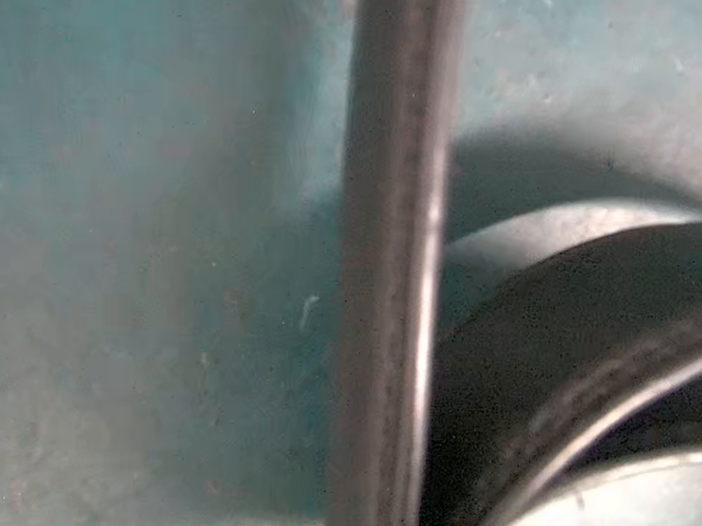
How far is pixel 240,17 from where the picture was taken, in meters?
0.100
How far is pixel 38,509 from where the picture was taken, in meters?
0.115
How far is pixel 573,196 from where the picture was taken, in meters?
0.107
